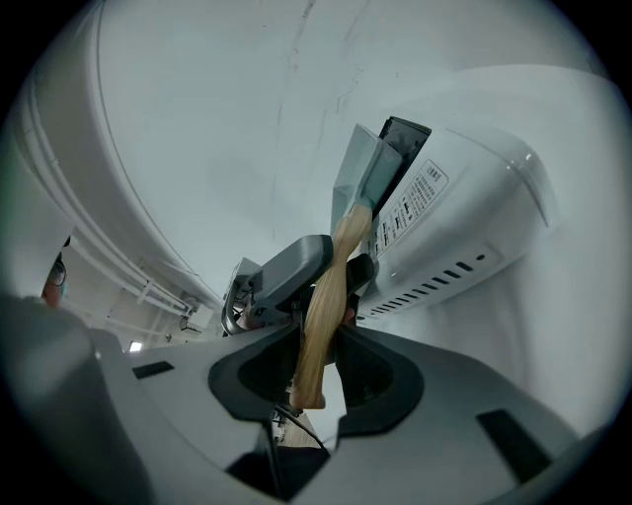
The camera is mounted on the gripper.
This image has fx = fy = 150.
1. Tell me the distance from the viewpoint to the spot at (223, 270).
Somewhere near 46.1 inches.
2. Tell me the distance from the viewpoint to the spot at (251, 181).
Somewhere near 18.5 inches.
3. Tell me the distance from the viewpoint to the spot at (242, 166).
Somewhere near 16.7 inches.
